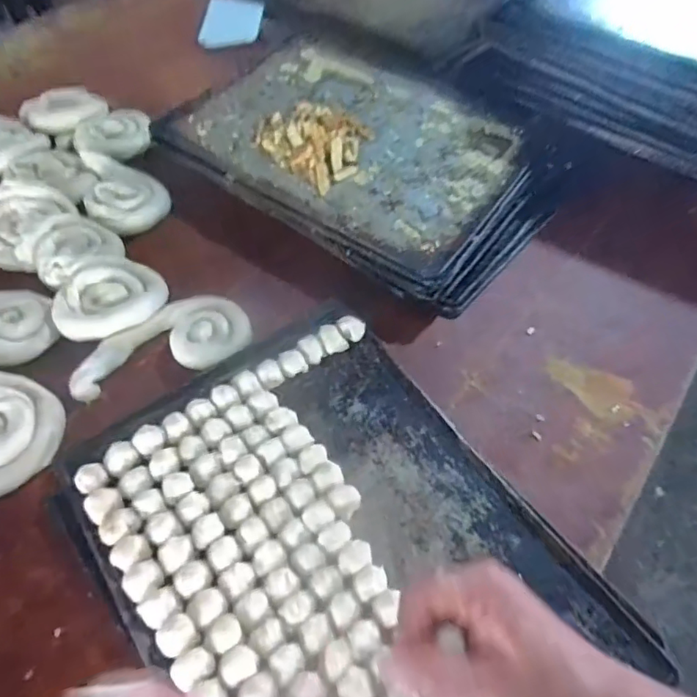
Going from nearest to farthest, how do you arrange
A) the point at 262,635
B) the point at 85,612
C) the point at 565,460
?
the point at 262,635 < the point at 85,612 < the point at 565,460

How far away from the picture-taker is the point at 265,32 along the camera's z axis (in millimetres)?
1009

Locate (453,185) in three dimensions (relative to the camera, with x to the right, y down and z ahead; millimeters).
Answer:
(133, -205, 697)

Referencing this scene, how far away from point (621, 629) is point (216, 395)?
40.2cm

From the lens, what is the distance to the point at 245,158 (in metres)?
0.711

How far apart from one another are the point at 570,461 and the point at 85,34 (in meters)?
1.085

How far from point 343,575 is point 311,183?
0.466 metres

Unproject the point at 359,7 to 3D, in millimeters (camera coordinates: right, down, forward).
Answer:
(20, -630, 1020)

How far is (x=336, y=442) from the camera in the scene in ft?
1.756

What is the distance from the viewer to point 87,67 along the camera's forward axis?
0.963 meters

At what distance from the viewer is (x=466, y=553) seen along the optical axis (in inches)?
19.07

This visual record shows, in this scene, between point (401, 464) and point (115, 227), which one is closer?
point (401, 464)

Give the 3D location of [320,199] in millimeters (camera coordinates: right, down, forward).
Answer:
(-34, -182, 674)

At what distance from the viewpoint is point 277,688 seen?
0.408 metres

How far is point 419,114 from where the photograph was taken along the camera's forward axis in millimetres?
781

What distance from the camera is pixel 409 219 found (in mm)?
663

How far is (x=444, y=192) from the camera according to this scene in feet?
2.273

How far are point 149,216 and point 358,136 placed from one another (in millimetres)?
295

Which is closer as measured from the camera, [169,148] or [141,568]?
[141,568]

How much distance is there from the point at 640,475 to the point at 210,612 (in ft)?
1.383

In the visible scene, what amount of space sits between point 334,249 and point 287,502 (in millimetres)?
306

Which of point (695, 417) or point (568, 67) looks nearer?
point (568, 67)

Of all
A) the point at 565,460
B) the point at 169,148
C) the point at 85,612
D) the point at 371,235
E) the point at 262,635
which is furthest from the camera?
the point at 169,148
